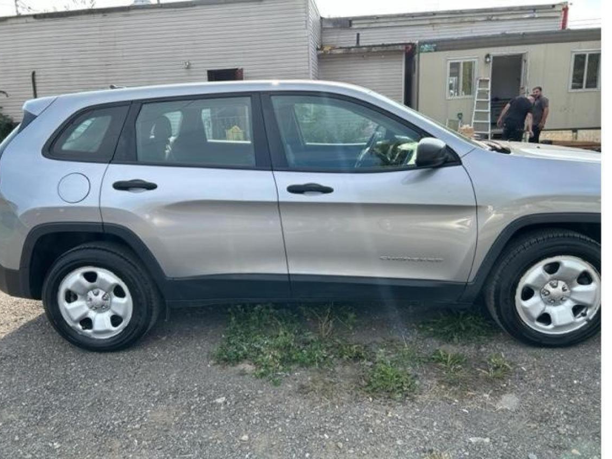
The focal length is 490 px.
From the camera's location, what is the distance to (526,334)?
3102mm

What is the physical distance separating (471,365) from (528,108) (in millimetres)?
9871

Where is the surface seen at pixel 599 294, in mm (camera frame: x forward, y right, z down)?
(3022, 1781, 395)

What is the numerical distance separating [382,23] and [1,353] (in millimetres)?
17310

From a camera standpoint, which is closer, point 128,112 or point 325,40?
point 128,112

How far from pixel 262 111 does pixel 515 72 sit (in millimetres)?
17955

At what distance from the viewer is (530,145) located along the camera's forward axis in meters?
3.79

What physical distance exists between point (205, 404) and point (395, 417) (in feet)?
3.39

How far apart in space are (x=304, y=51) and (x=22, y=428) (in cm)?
1430

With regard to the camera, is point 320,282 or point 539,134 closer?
point 320,282

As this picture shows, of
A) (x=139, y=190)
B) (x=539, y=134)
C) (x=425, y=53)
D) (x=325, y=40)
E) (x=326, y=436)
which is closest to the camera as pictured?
(x=326, y=436)

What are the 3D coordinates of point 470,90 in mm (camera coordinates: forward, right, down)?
(14945, 4965, -4190)

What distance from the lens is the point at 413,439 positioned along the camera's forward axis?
7.91 ft

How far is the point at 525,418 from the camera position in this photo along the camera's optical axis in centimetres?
255

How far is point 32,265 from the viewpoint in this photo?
3.21 metres

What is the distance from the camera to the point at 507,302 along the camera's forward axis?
3.07 m

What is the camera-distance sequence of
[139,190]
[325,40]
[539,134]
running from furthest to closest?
[325,40], [539,134], [139,190]

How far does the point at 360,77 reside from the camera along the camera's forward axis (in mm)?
17079

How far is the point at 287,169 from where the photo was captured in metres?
3.00

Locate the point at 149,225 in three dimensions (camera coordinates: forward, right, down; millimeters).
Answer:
(3045, -975, -23)

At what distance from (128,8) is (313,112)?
14.9 metres

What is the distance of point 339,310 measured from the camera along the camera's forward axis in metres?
3.65

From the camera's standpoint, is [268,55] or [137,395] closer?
[137,395]
